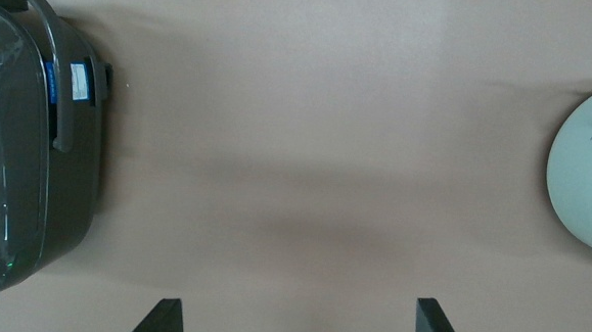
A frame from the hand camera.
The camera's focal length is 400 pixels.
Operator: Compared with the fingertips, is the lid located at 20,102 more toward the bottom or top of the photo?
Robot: top
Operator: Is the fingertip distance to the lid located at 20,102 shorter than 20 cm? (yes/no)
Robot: no
